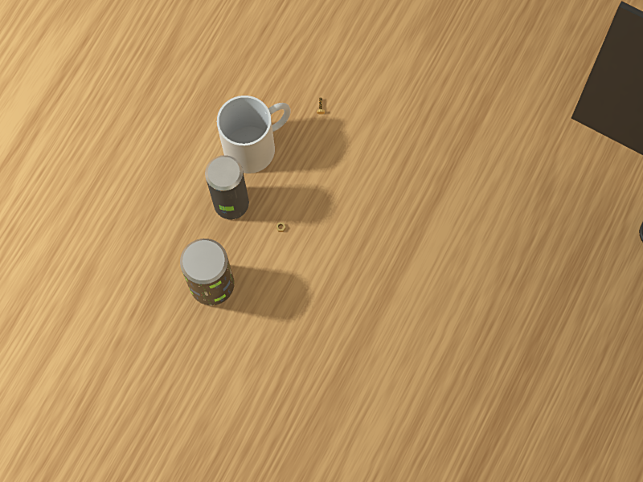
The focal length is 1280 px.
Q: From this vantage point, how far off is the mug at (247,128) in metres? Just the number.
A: 1.95
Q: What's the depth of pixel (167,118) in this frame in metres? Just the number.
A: 1.97
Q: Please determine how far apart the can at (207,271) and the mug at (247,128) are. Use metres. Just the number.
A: 0.29
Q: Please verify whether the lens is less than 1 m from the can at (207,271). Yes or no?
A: no
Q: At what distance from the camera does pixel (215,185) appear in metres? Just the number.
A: 1.79
